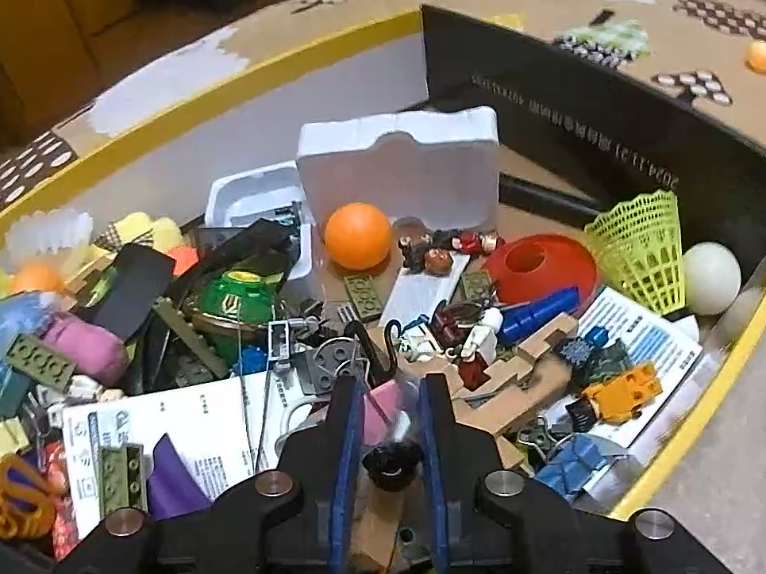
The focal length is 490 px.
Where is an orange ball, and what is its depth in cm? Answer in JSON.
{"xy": [357, 235], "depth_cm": 26.9}
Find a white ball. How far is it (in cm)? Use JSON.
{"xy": [710, 278], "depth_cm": 21.6}
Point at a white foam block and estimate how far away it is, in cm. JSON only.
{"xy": [402, 169], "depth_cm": 26.7}
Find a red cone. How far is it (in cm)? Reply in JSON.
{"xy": [542, 267], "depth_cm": 23.5}
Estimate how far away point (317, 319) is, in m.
0.189
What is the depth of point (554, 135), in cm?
31.1
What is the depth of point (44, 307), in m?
0.171
